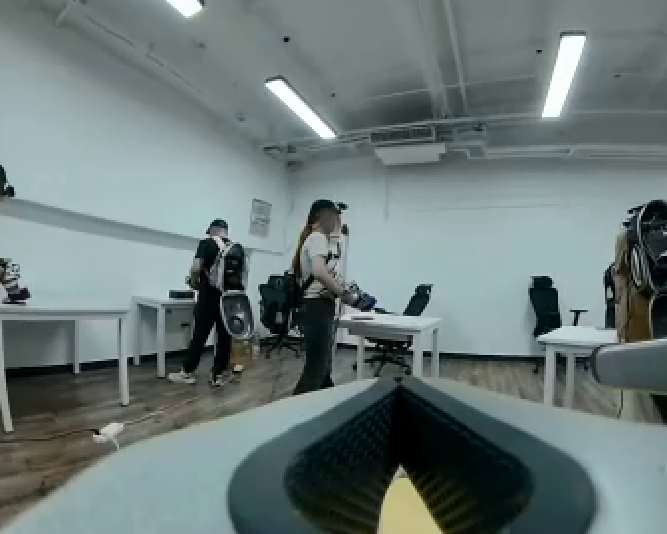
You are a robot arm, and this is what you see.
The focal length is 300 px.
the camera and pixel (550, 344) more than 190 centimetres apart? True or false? False
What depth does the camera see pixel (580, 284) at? That's 299 centimetres.
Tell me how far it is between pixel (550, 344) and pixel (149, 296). roughly 353 centimetres
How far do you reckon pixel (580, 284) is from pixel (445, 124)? Roughly 268 centimetres.
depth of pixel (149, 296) It's roughly 304 centimetres from the lens.
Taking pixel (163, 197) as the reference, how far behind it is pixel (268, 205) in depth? That's about 151 centimetres.
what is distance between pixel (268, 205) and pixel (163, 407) About 329 centimetres, straight-line.
